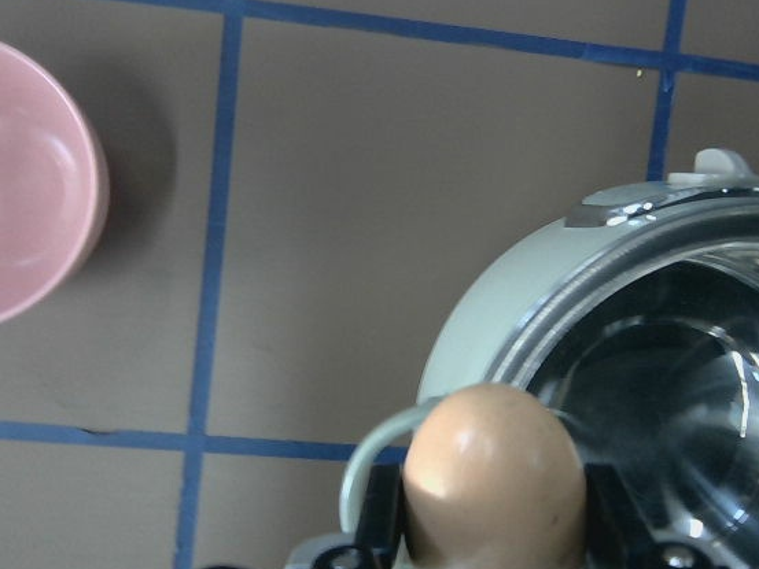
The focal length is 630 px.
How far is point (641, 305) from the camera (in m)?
0.334
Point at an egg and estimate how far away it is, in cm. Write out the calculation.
Location: (492, 469)
Endpoints: (405, 492), (585, 492)
Size in the image = 585 - 405 = 180 px
Actual size: about 4.1 cm
Depth = focal length * actual size / size in the image = 630 * 4.1 / 180 = 14.3 cm
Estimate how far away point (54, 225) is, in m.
0.325
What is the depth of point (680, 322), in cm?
33.8
